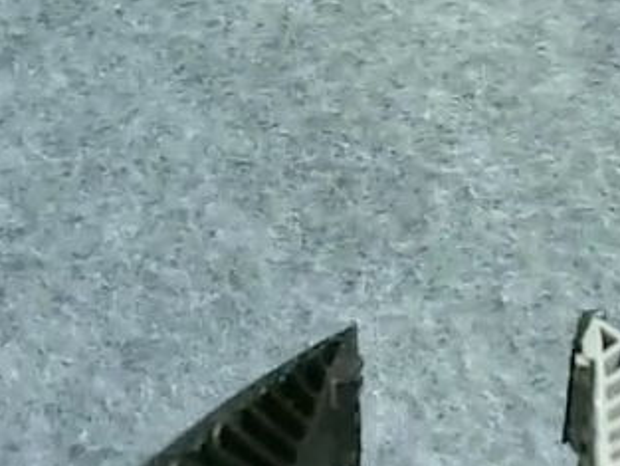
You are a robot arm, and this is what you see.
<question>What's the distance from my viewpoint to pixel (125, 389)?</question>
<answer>Roughly 19.1 cm</answer>
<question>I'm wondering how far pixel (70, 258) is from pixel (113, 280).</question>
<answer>Roughly 1.1 cm</answer>
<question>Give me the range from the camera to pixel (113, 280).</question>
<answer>Roughly 19.7 cm</answer>
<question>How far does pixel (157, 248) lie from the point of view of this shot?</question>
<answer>Roughly 19.8 cm</answer>
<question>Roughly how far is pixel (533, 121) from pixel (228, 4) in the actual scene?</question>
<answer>Roughly 7.5 cm</answer>
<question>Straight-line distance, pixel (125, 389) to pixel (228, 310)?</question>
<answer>Roughly 2.6 cm</answer>
